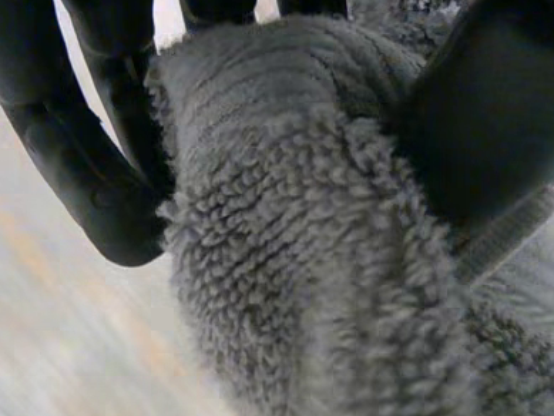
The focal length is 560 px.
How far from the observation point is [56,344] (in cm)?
52.4

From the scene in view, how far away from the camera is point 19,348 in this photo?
521mm

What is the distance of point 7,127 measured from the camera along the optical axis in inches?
22.49

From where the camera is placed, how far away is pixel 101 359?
523mm

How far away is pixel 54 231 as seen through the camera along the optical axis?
54.8 centimetres

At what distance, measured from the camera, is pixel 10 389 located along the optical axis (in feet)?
1.681

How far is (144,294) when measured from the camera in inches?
21.21

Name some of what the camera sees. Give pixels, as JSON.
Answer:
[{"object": "grey terry towel", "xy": [331, 319]}]

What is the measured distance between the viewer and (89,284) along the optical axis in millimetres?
538
